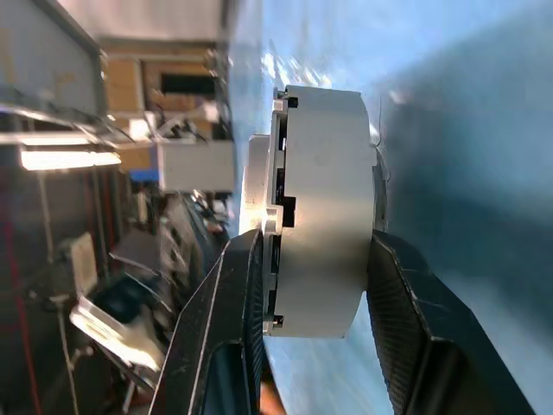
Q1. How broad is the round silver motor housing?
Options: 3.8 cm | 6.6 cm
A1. 3.8 cm

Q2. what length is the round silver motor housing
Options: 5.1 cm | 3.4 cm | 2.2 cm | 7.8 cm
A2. 7.8 cm

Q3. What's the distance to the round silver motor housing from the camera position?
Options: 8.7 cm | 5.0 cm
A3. 8.7 cm

